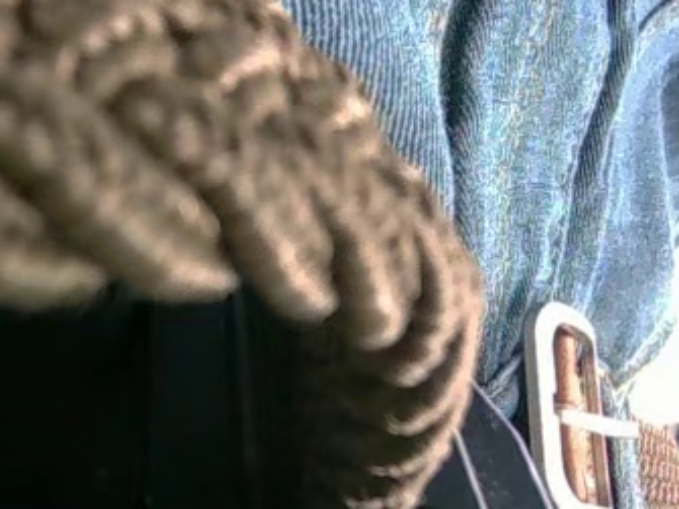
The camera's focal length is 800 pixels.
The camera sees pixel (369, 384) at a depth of 5.3 cm.
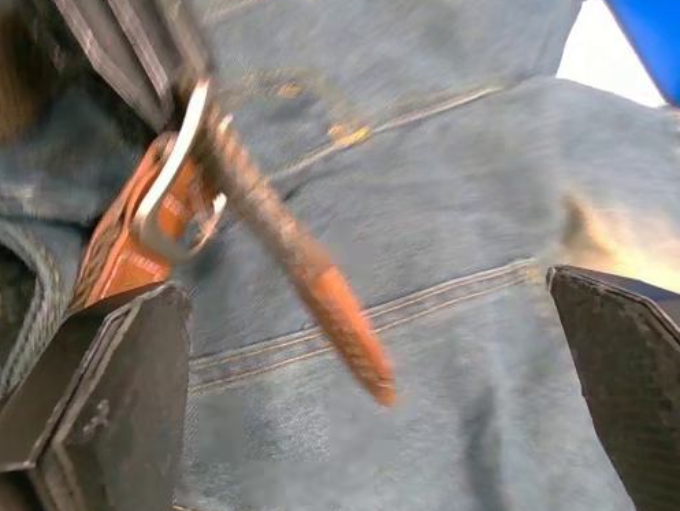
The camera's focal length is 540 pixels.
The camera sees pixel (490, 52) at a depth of 33.0 cm.
